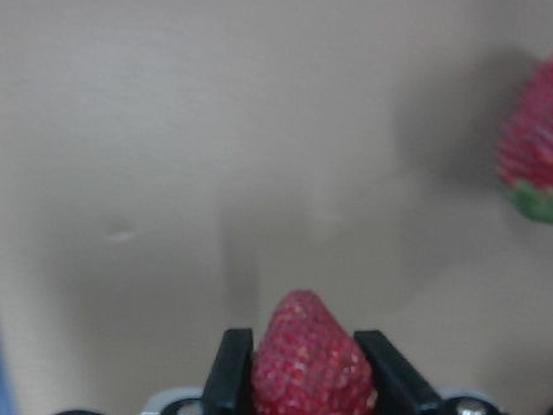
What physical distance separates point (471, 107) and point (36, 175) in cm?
11.8

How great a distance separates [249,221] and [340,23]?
5.7 centimetres

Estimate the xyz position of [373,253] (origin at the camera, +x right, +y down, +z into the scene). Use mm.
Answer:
(27, 13, 168)

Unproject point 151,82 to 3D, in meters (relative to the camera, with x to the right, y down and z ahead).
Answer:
(-0.033, -0.033, 0.156)

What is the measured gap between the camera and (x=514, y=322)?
17.3 centimetres

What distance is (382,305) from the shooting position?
172mm

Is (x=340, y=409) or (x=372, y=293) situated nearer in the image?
(x=340, y=409)

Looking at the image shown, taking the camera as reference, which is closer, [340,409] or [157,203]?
[340,409]

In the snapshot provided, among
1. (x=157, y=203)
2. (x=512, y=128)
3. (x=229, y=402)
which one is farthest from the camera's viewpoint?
(x=157, y=203)

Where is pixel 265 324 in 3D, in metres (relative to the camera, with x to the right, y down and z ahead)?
(-0.003, 0.035, 0.174)

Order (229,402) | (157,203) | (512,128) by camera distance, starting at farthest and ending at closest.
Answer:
1. (157,203)
2. (512,128)
3. (229,402)

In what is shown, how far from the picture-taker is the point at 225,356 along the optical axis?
136mm

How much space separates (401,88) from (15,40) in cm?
10.0

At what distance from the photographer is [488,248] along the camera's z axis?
0.547 ft

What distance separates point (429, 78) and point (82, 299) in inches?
4.51

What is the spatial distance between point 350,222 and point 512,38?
6.2cm

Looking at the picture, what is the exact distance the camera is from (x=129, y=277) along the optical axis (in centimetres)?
17.1

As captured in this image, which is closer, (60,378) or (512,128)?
(512,128)

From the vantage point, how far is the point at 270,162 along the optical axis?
161 mm

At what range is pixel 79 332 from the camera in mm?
176

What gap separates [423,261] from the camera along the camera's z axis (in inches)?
6.62

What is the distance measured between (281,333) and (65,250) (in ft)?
0.236

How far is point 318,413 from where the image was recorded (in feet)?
0.401
